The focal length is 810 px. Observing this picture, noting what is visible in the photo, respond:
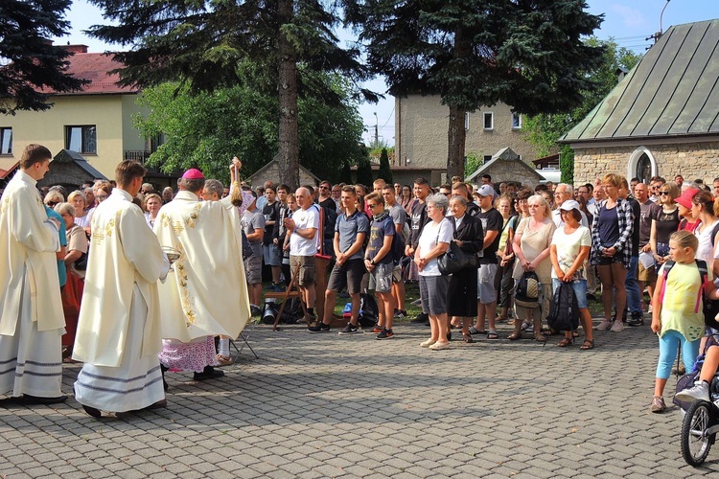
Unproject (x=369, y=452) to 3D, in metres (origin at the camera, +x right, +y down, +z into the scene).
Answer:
(0.07, 1.50, 5.66)

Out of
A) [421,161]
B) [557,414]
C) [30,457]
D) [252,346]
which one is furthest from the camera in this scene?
[421,161]

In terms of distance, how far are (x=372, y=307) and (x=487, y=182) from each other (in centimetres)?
377

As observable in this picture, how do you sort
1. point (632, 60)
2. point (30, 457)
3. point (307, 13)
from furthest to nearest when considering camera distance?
point (632, 60), point (307, 13), point (30, 457)

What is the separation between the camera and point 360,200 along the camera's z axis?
12938 mm

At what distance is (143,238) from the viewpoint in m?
6.54

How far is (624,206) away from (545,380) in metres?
3.83

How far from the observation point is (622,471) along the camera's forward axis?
530 cm

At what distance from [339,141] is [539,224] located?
30.6 meters

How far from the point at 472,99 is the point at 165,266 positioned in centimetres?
1625

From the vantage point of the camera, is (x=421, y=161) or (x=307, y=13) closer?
(x=307, y=13)

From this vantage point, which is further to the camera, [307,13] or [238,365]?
[307,13]

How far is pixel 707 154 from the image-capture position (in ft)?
88.5

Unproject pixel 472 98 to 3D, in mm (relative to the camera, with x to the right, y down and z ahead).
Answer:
(3040, -3816, 21766)

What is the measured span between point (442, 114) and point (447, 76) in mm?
37828

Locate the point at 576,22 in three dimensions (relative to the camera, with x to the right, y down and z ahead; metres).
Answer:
(5.81, -5.81, 21.56)

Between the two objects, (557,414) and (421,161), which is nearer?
(557,414)

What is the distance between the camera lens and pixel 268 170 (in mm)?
28562

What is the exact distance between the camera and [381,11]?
20.7 meters

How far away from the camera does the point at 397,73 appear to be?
76.6 ft

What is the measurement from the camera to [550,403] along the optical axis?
23.2 ft

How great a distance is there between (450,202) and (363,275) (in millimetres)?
1777

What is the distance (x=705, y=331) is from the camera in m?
6.73
